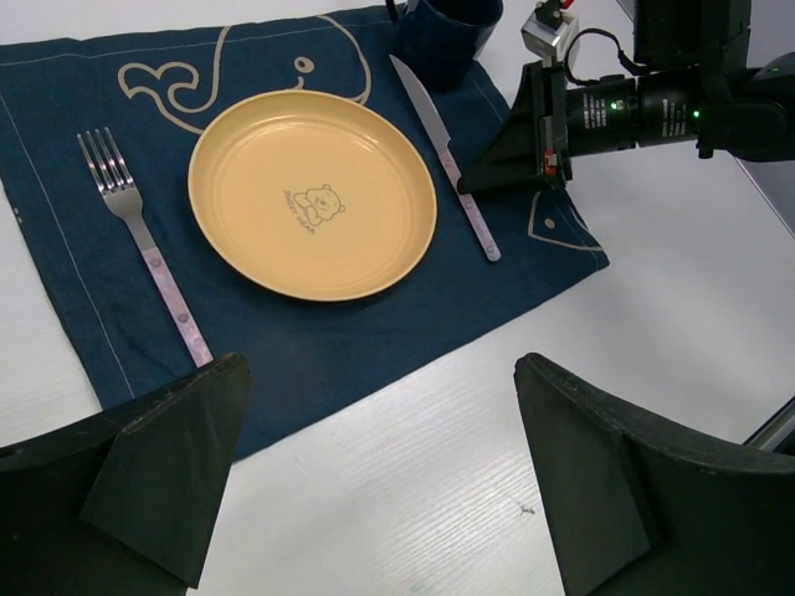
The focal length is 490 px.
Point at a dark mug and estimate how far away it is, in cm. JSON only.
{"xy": [442, 36], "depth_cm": 44.3}
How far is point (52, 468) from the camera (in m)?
0.07
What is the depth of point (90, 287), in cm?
33.1
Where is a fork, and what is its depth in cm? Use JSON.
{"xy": [108, 170], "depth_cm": 36.4}
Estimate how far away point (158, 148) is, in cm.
38.5
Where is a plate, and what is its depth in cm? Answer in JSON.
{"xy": [313, 198], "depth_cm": 40.8}
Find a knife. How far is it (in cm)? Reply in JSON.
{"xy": [420, 99], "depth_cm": 48.8}
